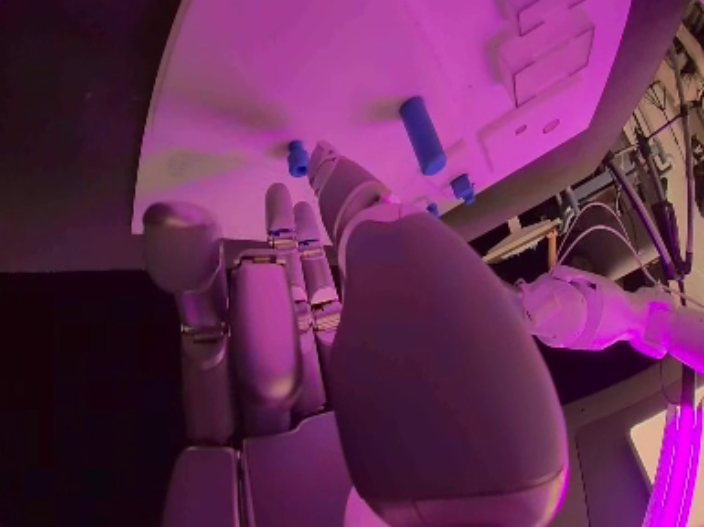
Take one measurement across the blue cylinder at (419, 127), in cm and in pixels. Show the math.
Physical span: about 4.3 cm
Edges: (409, 99), (436, 170)
Span in the image = sqrt((436 - 409)^2 + (170 - 99)^2) = 76 px
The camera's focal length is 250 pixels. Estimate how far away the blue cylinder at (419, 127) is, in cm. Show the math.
Distance = focal length * physical span / span in the image = 250 * 4.3 / 76 = 14.1 cm
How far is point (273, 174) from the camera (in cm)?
16.6
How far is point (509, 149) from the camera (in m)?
0.244
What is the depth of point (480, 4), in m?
0.096
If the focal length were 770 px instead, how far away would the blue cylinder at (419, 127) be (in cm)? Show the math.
Distance = focal length * physical span / span in the image = 770 * 4.3 / 76 = 43.6 cm
